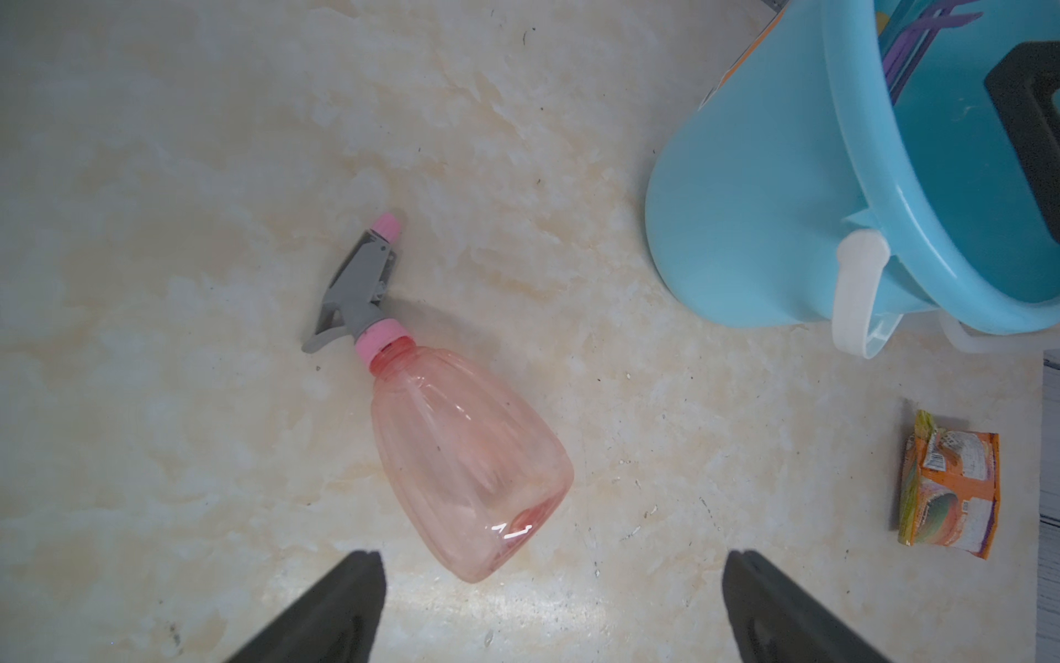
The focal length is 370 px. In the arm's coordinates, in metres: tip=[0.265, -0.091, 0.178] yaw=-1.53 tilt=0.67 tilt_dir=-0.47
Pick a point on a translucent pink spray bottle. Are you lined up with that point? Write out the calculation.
Translucent pink spray bottle: pixel (465, 459)
Going straight down, the gripper lands at: (474, 481)
Error right in the picture ≈ -0.005 m
Error up in the picture ≈ 0.009 m
Picture right, in the arm's axes = (cos(yaw), sin(yaw)) = (cos(-1.53), sin(-1.53)) = (0.041, -0.999)
Picture up, in the arm's axes = (-sin(yaw), cos(yaw)) = (0.999, 0.041)
Move = error right * picture right + error up * picture up = -0.005 * (0.041, -0.999) + 0.009 * (0.999, 0.041) = (0.009, 0.005) m
Goal = tip + move = (0.265, -0.091) + (0.009, 0.005) = (0.274, -0.086) m
Distance to move = sqrt(0.009^2 + 0.005^2) = 0.010 m
Lined up (within 0.02 m)? 0.010 < 0.02, so yes
